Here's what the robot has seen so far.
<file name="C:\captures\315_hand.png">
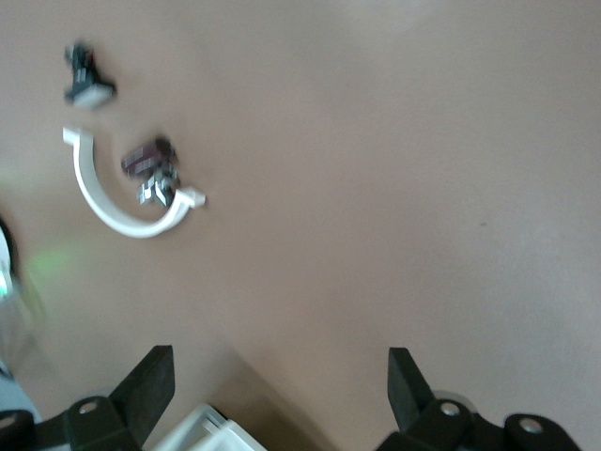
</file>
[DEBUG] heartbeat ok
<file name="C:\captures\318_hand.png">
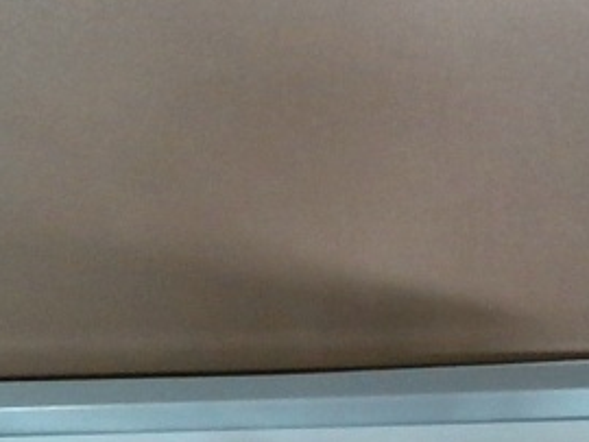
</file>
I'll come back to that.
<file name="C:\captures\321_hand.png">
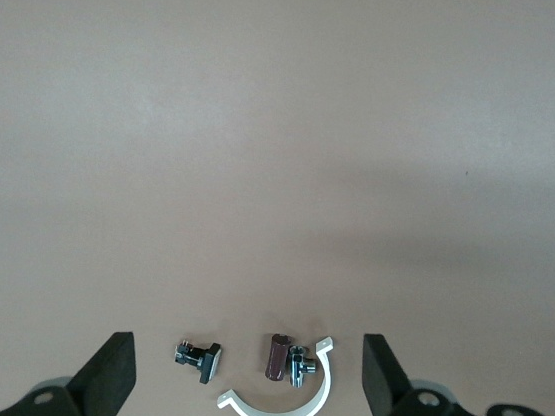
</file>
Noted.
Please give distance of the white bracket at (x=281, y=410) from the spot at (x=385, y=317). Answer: ~22.1cm
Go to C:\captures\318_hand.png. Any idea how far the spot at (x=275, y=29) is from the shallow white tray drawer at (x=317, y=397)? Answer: ~7.9cm
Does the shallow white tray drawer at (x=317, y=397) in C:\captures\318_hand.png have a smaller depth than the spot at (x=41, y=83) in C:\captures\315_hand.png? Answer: yes
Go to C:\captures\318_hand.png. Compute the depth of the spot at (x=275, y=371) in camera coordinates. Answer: ~20.0cm
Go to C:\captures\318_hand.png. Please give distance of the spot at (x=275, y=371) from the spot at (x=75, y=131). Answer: ~7.1cm
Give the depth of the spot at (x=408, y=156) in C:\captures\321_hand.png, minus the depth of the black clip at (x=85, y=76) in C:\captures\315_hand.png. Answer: 12.4cm
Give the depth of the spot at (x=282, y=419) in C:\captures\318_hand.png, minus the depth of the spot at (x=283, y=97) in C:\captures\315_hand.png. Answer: -18.5cm
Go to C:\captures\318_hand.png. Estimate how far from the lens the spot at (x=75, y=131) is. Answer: ~17.8cm
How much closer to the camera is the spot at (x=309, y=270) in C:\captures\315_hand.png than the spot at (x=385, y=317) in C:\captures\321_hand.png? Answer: 15.0cm
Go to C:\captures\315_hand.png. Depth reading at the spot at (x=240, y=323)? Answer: ~48.4cm
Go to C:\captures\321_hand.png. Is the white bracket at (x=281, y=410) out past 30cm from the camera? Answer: yes
